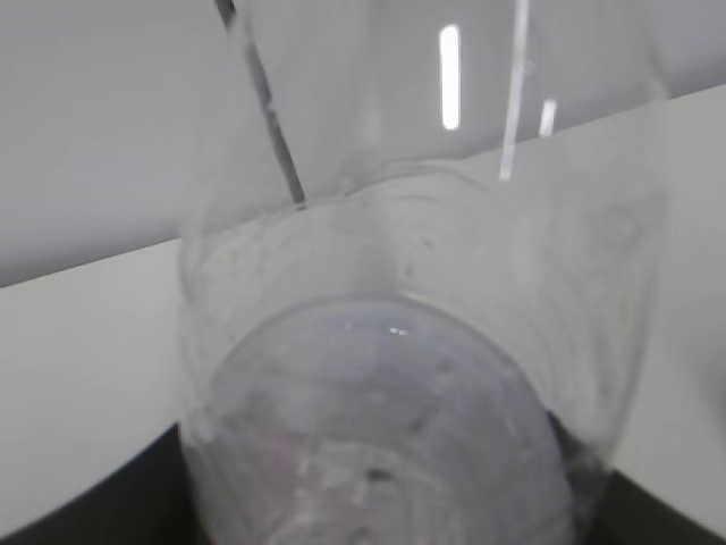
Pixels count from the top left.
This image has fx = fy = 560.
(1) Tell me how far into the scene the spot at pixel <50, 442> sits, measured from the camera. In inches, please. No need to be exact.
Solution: 11 inches.
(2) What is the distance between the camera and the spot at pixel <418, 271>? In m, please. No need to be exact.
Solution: 0.32 meters.
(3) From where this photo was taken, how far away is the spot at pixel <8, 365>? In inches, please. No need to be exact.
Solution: 13 inches.
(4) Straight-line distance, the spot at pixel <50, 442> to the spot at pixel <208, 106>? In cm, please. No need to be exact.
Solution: 20 centimeters.
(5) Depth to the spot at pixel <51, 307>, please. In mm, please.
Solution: 353 millimeters.
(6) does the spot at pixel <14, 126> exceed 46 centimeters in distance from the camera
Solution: No.
